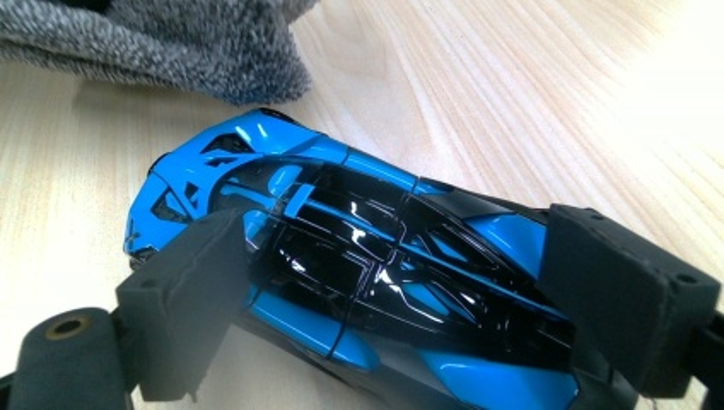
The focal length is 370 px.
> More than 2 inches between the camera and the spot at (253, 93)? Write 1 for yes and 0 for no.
1
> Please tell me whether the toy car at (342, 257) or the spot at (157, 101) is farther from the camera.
It would be the spot at (157, 101).
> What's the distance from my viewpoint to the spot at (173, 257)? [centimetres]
6.7 centimetres or so.
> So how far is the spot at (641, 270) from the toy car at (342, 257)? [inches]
Roughly 2.3 inches in a straight line.
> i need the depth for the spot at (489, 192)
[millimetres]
The depth is 145 millimetres.
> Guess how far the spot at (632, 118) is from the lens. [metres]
I'd estimate 0.168 metres.
